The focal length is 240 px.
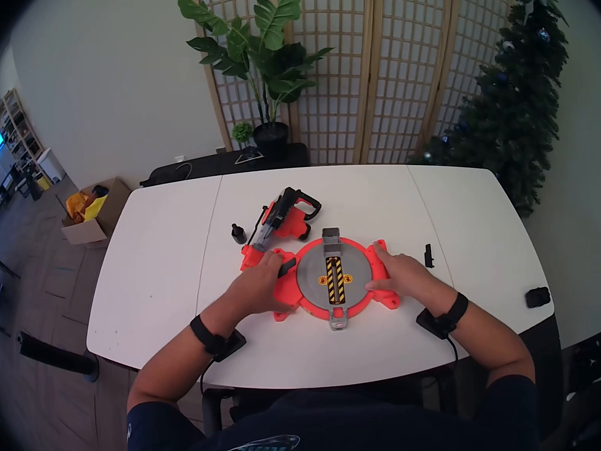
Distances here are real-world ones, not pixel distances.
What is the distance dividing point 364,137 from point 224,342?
4.190 ft

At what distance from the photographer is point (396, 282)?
1.250 feet

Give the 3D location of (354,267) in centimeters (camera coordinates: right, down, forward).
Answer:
(11.0, 8.5, 47.2)

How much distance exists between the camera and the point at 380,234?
0.565 meters

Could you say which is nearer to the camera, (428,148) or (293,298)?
(293,298)

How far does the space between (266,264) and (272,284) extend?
4.2 cm

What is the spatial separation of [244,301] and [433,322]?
326mm

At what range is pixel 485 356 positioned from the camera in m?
0.244

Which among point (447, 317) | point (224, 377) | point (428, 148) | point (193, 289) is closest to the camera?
point (447, 317)

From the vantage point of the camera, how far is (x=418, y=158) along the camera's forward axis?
1.202 metres

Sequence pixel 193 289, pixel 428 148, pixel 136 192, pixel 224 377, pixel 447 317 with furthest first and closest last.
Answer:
pixel 428 148 > pixel 136 192 > pixel 193 289 > pixel 224 377 > pixel 447 317

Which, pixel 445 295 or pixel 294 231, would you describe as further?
pixel 294 231

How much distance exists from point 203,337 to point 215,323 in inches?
1.19

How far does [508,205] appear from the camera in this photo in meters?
0.582

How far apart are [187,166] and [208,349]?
1195 mm

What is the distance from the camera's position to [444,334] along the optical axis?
33.2 centimetres

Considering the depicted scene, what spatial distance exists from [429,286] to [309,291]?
22.5 centimetres

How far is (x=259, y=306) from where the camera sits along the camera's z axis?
371mm

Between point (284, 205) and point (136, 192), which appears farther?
point (136, 192)

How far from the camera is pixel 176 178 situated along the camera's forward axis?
1.184m

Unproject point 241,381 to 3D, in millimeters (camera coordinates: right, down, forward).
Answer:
(-128, 326, 408)

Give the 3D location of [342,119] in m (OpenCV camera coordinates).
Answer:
(0.225, -0.590, 1.210)

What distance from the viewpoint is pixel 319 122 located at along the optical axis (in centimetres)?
123.5
